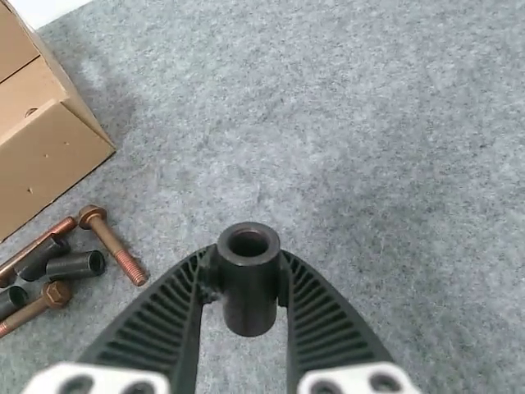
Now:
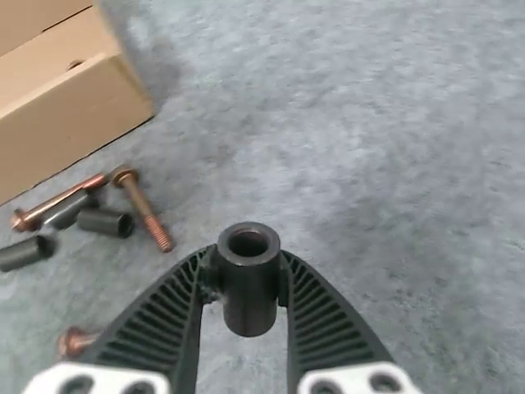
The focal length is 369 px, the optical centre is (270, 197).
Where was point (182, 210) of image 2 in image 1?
[152, 240]
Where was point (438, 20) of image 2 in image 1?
[372, 22]
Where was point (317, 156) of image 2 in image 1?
[276, 167]
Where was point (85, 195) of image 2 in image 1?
[55, 241]
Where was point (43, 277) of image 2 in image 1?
[23, 329]
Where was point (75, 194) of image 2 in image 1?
[45, 241]
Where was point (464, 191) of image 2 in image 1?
[417, 180]
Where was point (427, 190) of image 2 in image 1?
[382, 183]
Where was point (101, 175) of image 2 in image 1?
[69, 218]
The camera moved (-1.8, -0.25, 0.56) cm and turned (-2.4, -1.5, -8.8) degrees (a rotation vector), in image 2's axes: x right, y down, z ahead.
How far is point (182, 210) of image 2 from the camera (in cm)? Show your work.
Match in image 1: (152, 240)
Lens distortion: small
With the camera's turn undone = (152, 240) rotated by (2.4, 1.5, 8.8) degrees = (159, 207)
Shift in x = 159 − 182 = -23 px
Pixels from centre = 159 − 270 = -111 px
Depth = (focal length × move right − pixels from centre × move ahead) ÷ shift = (369 × (-1.8) − (-111) × 0.56) ÷ (-23) = (-664.2 − (-62.16)) ÷ (-23) = -602.04 ÷ (-23) = 26.2 cm
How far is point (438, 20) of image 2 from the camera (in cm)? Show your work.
Match in image 1: (372, 22)
Lens distortion: small
With the camera's turn undone = (372, 22) rotated by (2.4, 1.5, 8.8) degrees = (412, 20)
Shift in x = 412 − 438 = -26 px
Pixels from centre = 412 − 270 = 142 px
Depth = (focal length × move right − pixels from centre × move ahead) ÷ shift = (369 × (-1.8) − 142 × 0.56) ÷ (-26) = (-664.2 − 79.52) ÷ (-26) = -743.72 ÷ (-26) = 28.6 cm
